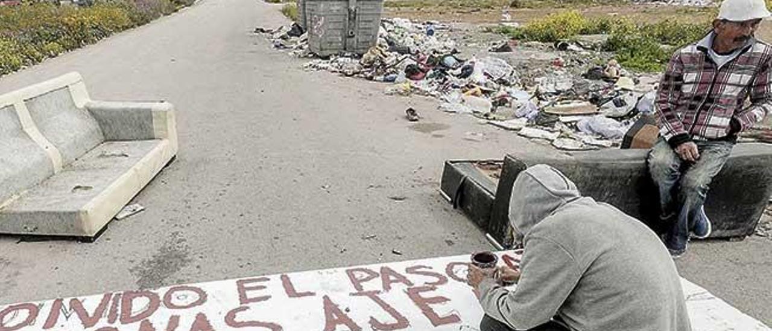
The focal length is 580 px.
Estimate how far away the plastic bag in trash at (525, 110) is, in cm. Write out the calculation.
Edges: (516, 110), (538, 110)
Real size ≈ 34.1 cm
Size in pixels = 538 - 516 = 22 px
Distance = focal length · real size / size in pixels = 580 · 34.1 / 22 = 899.0 cm
